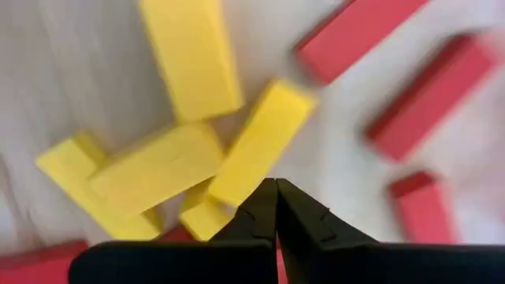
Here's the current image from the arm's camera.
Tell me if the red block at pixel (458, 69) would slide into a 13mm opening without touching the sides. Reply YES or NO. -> NO
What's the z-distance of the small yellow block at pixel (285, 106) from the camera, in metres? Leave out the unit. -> 0.129
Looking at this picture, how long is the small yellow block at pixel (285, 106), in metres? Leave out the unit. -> 0.074
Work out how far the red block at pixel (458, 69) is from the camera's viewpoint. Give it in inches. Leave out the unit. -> 5.1
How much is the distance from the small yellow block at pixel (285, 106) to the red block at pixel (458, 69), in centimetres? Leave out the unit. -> 9.1
